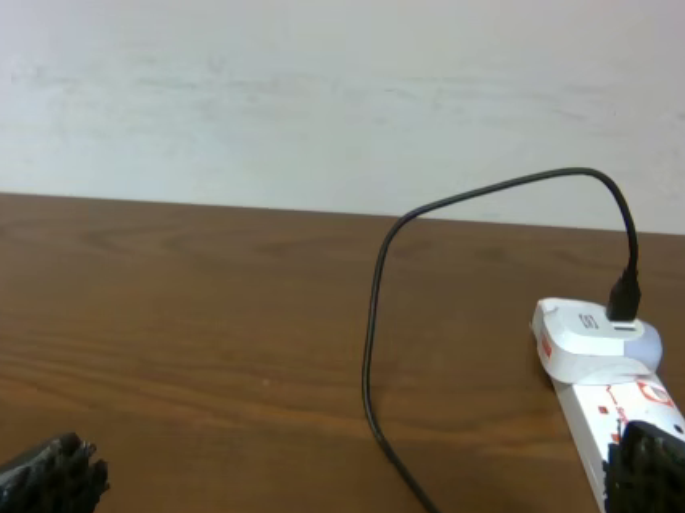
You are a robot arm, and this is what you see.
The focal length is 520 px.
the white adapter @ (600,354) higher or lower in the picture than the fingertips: higher
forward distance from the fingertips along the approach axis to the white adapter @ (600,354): 21.0 cm
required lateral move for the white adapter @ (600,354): right
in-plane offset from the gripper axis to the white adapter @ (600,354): right: 16.2 cm and down: 10.4 cm
